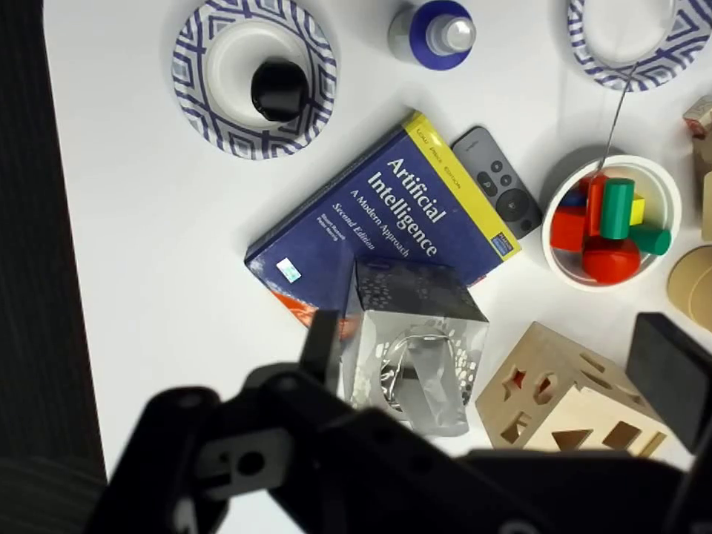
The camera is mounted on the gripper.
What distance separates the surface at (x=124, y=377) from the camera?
It's about 661 mm away.
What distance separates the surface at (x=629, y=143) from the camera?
It's about 591 mm away.
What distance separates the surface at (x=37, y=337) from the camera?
It's about 1471 mm away.
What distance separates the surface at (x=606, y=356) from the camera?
It's about 714 mm away.
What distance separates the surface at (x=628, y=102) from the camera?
It's about 572 mm away.
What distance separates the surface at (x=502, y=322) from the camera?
It's about 678 mm away.
